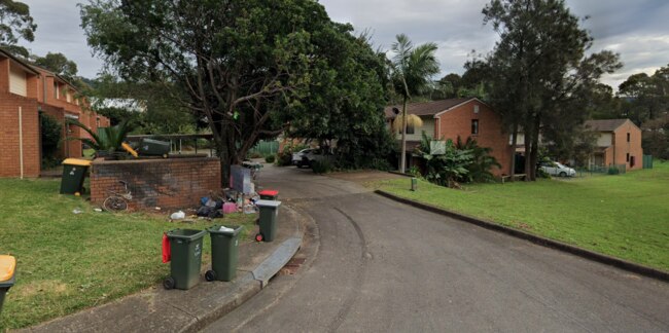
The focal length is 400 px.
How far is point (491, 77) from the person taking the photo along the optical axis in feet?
99.1

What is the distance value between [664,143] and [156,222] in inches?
2306

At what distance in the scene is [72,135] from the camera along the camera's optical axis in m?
21.6

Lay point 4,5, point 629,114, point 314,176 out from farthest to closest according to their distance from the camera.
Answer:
point 629,114 > point 4,5 > point 314,176

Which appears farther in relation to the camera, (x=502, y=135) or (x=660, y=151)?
(x=660, y=151)

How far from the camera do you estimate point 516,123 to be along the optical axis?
98.1ft

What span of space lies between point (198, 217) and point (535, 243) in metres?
7.98

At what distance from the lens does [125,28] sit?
14953mm

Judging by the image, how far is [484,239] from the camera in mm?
8930

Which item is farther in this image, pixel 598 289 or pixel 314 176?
pixel 314 176

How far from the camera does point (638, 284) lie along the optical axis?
6293 millimetres

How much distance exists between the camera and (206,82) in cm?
1627

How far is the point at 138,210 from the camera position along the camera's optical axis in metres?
10.0

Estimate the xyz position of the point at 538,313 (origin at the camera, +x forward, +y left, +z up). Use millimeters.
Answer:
(4969, -2570, -1858)

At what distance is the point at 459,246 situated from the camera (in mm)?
8367

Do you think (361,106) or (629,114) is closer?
(361,106)

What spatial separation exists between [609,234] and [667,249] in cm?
133

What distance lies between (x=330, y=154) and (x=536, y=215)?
15421 millimetres

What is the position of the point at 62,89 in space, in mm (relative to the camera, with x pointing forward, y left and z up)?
(33562, 23131, 6515)

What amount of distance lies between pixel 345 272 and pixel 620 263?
4989 millimetres

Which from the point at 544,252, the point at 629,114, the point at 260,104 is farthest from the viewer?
the point at 629,114

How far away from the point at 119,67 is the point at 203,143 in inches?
987

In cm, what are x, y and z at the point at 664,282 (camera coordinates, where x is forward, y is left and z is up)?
(643, -537, -188)
